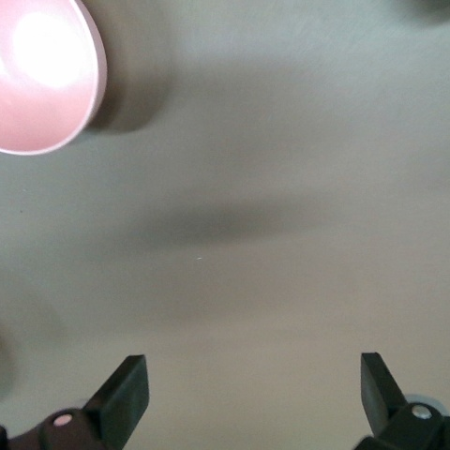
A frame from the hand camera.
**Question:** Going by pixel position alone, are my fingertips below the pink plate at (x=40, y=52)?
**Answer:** yes

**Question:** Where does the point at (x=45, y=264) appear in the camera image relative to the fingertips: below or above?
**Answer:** above

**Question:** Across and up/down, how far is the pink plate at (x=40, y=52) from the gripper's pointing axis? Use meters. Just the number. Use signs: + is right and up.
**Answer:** -0.176, 0.182

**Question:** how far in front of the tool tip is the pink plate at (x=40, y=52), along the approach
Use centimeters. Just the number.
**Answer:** 14.2

